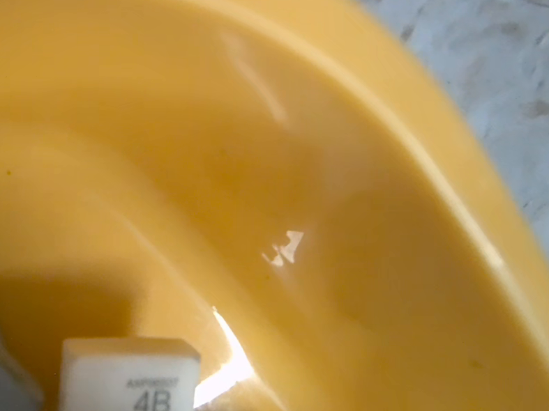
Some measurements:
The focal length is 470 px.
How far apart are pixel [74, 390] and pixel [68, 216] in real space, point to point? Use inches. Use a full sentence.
The straight-line distance between pixel [74, 390] and pixel [68, 216] is 1.2 in.

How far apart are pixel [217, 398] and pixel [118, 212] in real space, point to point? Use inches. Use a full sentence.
The straight-line distance between pixel [217, 398] and pixel [118, 212] is 1.8 in.

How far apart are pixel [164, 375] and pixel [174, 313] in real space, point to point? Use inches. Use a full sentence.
The straight-line distance between pixel [164, 375] and pixel [174, 313] is 0.8 in.

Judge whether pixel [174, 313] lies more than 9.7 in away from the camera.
no

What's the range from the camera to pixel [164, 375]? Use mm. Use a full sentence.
In this image, the depth of pixel [164, 375] is roughly 80 mm.

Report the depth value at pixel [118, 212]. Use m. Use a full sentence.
Along the camera's viewing axis, pixel [118, 212] is 0.089 m out.

